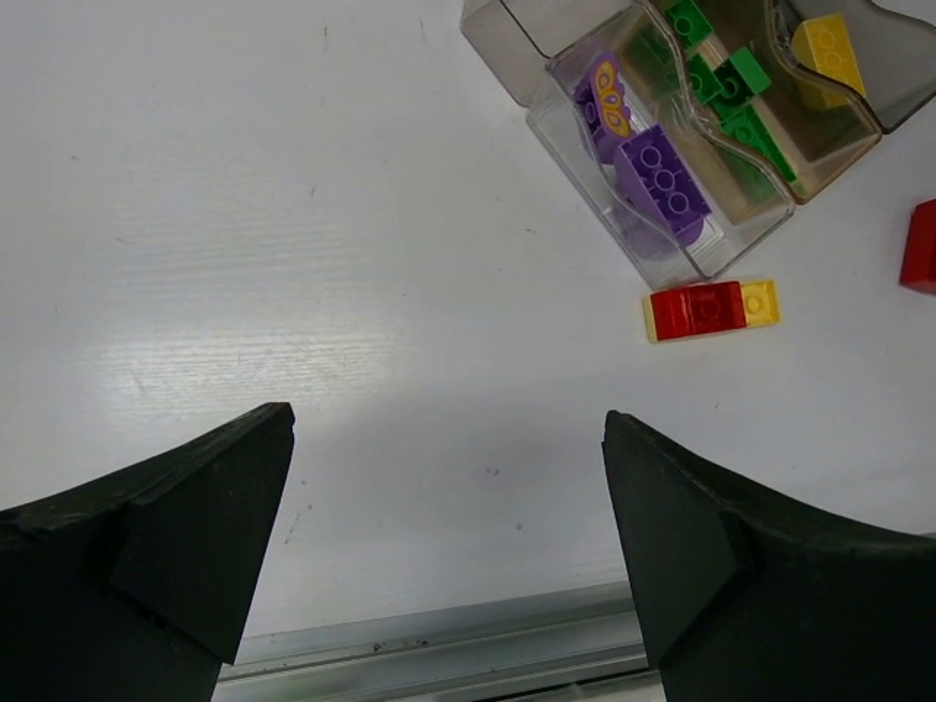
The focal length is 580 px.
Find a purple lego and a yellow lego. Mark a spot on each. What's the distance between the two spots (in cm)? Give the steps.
Purple lego: pixel (654, 179), depth: about 34.1 cm
Yellow lego: pixel (762, 306), depth: about 39.8 cm
Offset in the image plane: about 11.8 cm
Depth offset = 39.8 - 34.1 = 5.7 cm
Straight-line distance = sqrt(offset in the image plane^2 + depth offset^2) = sqrt(11.8^2 + 5.7^2) = 13.1 cm
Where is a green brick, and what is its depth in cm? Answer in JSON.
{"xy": [691, 25], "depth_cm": 38.7}
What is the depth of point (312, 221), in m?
0.363
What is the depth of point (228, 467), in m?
0.112
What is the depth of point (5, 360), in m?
0.331
